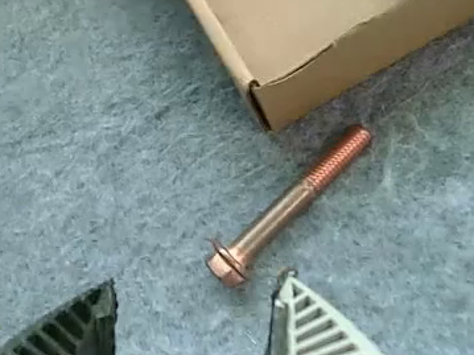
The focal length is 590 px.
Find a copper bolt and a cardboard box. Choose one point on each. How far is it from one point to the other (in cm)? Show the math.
Copper bolt: at (289, 205), depth ≈ 21.6 cm
Cardboard box: at (349, 45), depth ≈ 18.5 cm
Gap in the image plane ≈ 5.1 cm
Depth gap = 21.6 − 18.5 = 3.1 cm
Distance = √(gap in the image plane² + depth gap²) = √(5.1² + 3.1²) = 6.0 cm
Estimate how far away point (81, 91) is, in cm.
26.5
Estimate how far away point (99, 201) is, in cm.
25.2
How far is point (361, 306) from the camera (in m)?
0.210
